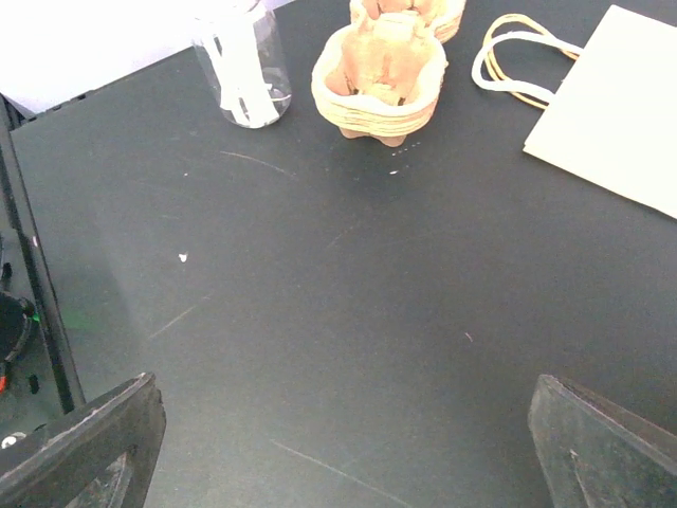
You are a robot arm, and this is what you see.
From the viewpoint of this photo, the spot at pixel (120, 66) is 52.4cm away.
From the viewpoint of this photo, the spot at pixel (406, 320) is 31.7cm away.
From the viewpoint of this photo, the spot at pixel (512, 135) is 38.5cm away.
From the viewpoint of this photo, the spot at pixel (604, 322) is 30.4cm away.
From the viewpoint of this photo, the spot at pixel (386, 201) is 36.5cm away.
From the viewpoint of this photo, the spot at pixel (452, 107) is 40.7cm away.
